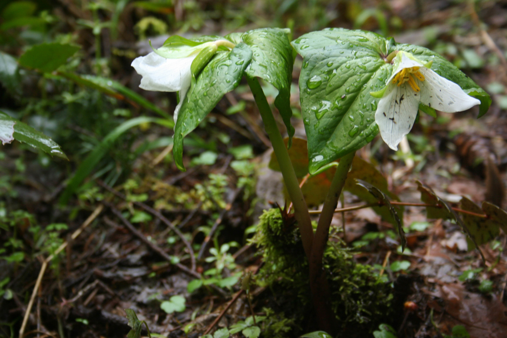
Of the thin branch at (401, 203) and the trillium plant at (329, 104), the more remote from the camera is the thin branch.
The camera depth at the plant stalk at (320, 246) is 224mm.
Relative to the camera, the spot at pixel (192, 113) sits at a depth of 178mm.
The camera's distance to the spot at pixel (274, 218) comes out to 257mm.
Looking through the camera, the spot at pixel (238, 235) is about 349mm away.
